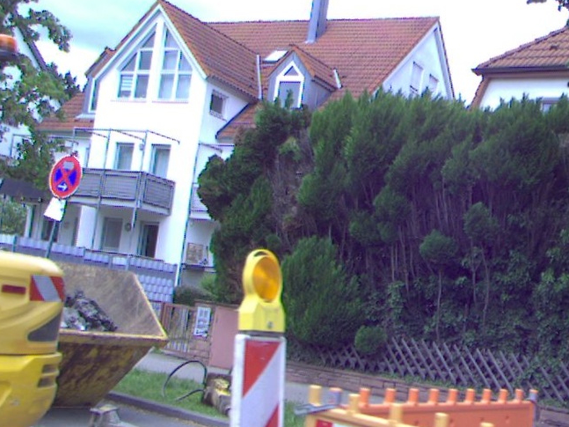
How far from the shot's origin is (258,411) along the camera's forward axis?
385cm

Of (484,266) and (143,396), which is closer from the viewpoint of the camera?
(143,396)

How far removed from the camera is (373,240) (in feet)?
44.5

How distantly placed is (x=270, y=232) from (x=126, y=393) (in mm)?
4484

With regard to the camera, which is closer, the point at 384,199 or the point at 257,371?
the point at 257,371

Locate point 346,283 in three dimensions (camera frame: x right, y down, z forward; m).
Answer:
(1.03, 1.09, 14.31)

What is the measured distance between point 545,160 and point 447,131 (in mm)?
1571

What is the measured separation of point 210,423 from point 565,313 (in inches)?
211

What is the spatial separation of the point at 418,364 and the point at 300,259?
257 cm

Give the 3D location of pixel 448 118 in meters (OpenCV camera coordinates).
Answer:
(2.47, -1.39, 13.00)

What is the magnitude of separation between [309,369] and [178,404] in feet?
13.1

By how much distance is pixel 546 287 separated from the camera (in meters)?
11.6

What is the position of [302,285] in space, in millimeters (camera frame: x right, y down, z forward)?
(303, 1110, 14142)

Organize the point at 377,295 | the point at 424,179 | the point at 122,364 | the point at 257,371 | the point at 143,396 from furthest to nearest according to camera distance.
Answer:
the point at 377,295
the point at 424,179
the point at 143,396
the point at 122,364
the point at 257,371

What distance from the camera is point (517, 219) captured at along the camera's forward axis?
39.9ft

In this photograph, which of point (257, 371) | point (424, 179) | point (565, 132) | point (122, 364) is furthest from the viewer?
point (424, 179)

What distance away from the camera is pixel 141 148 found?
33.5 meters

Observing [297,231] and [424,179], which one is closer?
[424,179]

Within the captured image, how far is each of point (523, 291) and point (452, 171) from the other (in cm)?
201

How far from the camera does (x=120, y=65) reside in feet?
114

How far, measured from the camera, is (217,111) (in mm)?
32897

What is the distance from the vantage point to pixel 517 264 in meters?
12.3

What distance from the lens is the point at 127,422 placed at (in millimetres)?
9516
